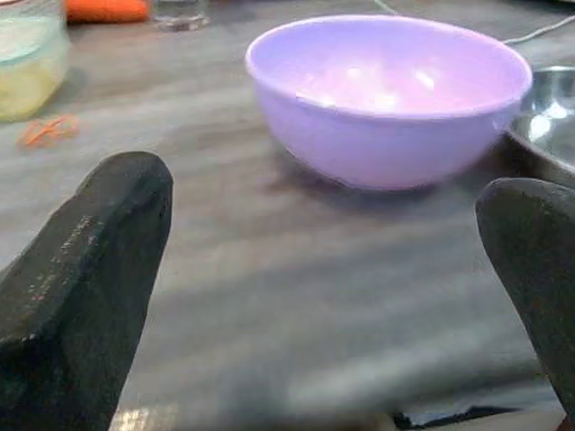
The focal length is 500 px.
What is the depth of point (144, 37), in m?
0.47
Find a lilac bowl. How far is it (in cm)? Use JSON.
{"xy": [390, 96], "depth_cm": 30.7}
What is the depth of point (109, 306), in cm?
7.0
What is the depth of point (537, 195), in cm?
8.8
